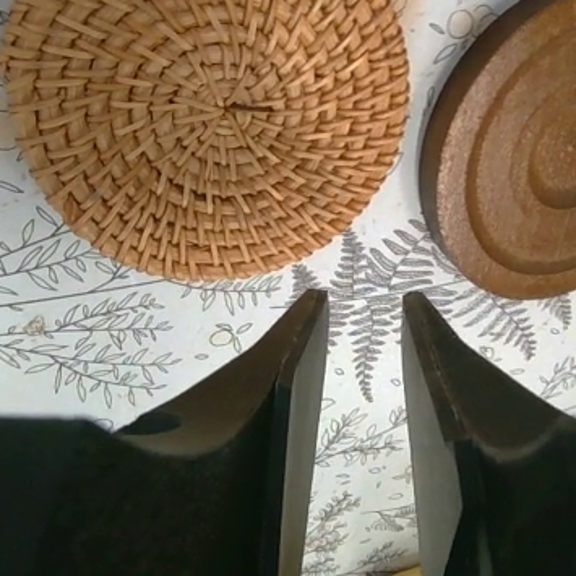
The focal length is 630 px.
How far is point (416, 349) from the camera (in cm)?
10.7
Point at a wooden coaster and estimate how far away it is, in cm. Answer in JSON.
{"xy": [565, 137], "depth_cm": 20.4}
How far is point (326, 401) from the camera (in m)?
0.23
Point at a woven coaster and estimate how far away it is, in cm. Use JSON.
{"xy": [202, 59], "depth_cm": 14.7}
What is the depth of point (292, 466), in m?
0.09
